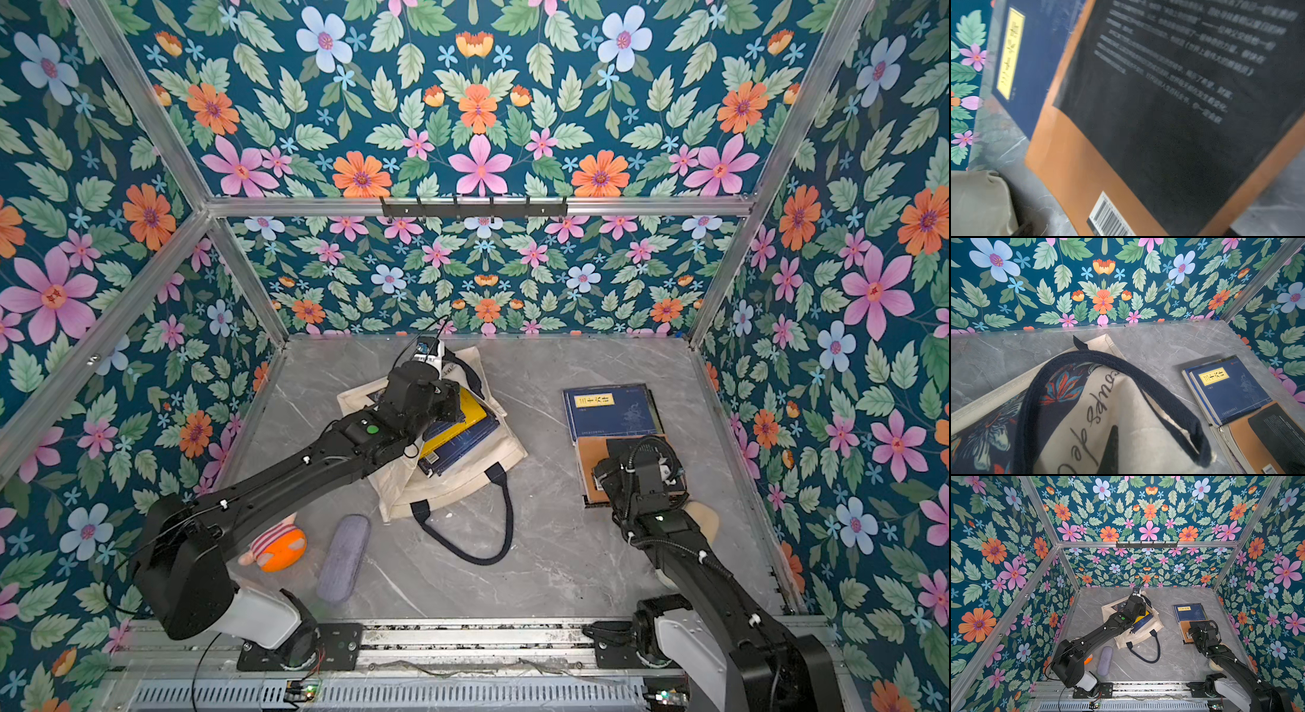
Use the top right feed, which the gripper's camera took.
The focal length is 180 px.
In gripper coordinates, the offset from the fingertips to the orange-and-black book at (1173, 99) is three centimetres right, six centimetres up and three centimetres forward.
